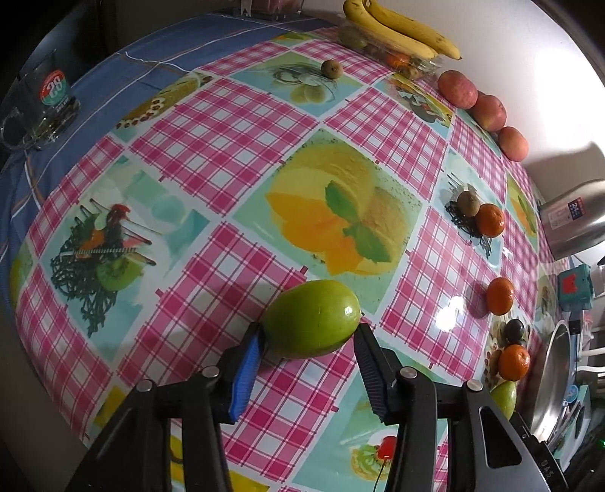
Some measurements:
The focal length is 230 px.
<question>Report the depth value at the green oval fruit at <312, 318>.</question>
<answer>~10.2 centimeters</answer>
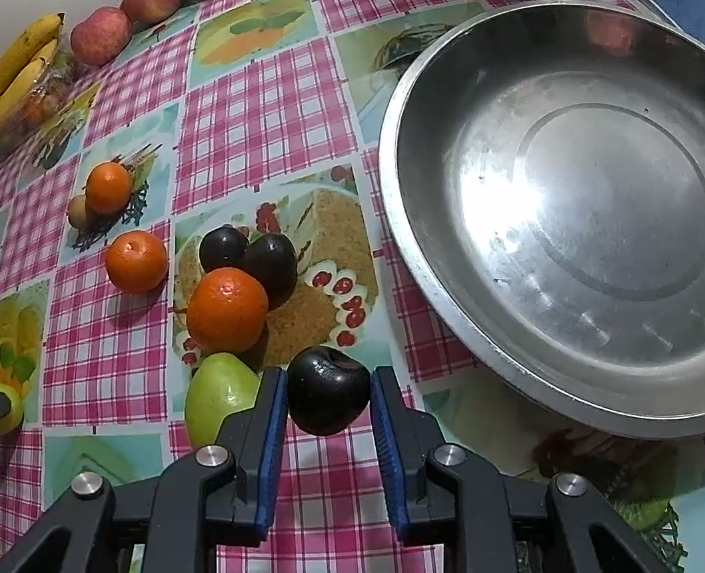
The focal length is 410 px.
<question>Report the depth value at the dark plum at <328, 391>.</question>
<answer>~11.7 centimeters</answer>
